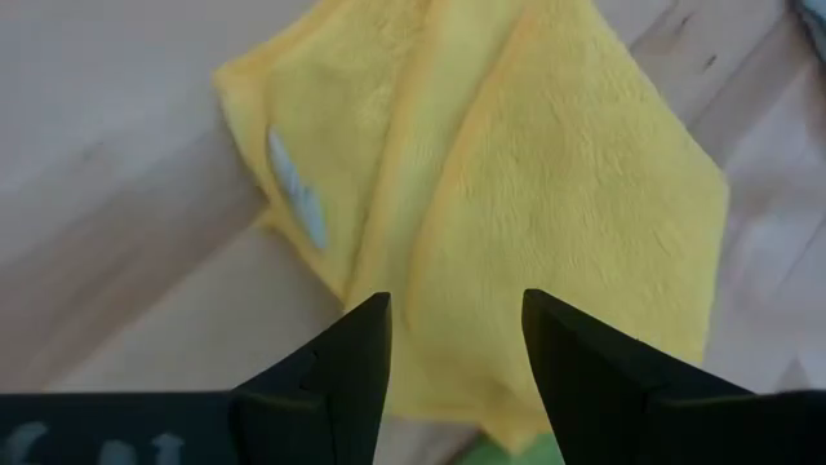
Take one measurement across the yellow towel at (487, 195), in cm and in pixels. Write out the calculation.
Actual size ≈ 13.9 cm
Edge pixels: (338, 295), (651, 87)
Size in the image = √((651 - 338)² + (295 - 87)²) = 376 px
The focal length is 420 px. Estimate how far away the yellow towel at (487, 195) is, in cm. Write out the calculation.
Distance = focal length · actual size / size in the image = 420 · 13.9 / 376 = 15.5 cm
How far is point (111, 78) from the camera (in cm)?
11.5
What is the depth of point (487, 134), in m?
0.145
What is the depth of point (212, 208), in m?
0.125
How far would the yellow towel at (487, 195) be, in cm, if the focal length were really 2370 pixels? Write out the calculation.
Distance = focal length · actual size / size in the image = 2370 · 13.9 / 376 = 87.6 cm
